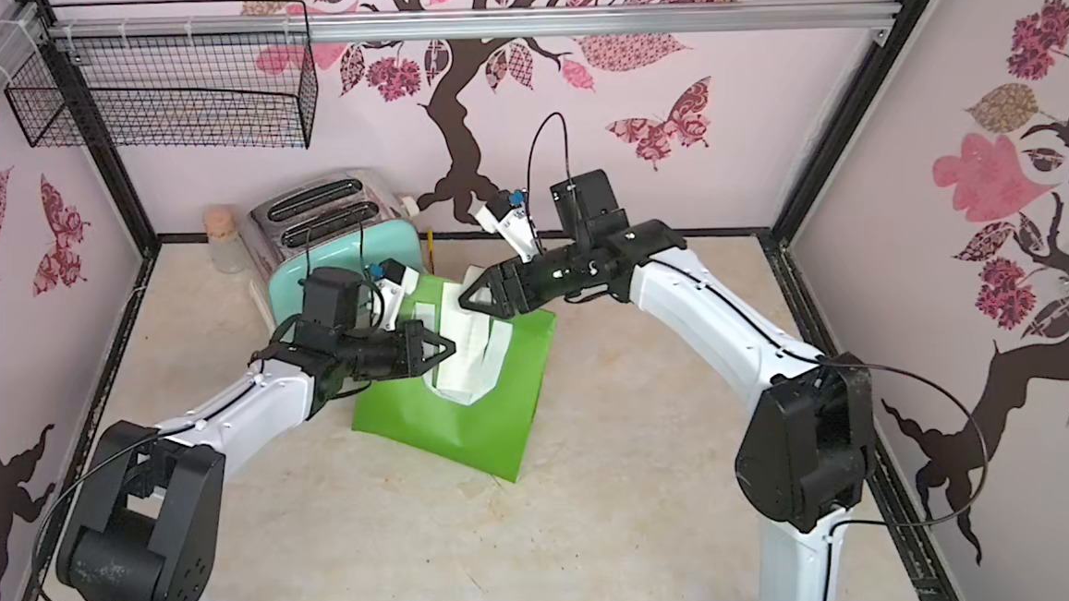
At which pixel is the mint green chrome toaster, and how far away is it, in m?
(353, 219), 1.004 m
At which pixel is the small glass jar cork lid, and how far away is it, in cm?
(223, 222), 110.5 cm
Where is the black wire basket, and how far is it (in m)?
(69, 91), 0.978 m
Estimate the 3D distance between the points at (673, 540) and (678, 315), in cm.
40.7
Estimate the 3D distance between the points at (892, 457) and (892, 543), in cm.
17.3
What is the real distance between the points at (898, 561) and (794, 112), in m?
0.696
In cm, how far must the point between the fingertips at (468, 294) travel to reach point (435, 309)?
4.7
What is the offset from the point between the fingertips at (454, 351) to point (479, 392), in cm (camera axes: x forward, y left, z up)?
-1.3, -3.3, -5.2
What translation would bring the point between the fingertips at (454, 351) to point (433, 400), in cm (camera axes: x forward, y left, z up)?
0.1, 2.7, -6.4
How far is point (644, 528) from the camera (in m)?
0.891
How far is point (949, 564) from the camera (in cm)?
91.0
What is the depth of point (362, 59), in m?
1.013
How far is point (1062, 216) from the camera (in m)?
0.725
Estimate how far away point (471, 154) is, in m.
1.162
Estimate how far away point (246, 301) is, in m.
1.121
